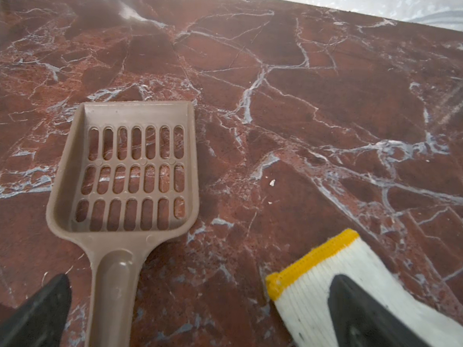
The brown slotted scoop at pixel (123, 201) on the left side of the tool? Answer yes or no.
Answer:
yes
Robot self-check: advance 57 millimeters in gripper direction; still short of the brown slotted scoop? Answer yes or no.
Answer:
yes
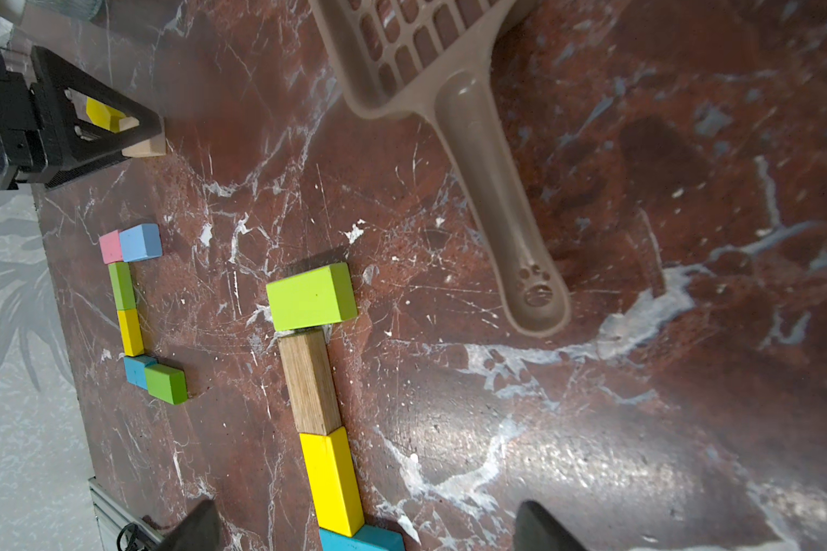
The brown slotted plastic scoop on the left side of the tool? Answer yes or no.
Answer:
no
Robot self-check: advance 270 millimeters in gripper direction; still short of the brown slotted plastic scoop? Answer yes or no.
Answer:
no
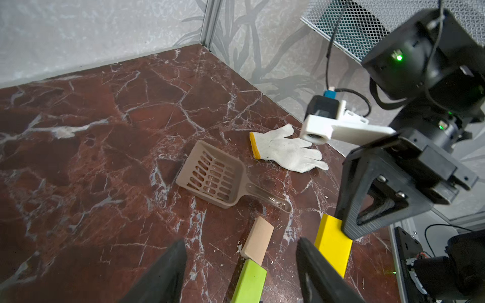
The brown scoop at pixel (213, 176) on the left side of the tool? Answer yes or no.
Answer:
yes
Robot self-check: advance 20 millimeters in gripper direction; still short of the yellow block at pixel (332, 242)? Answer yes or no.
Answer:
yes
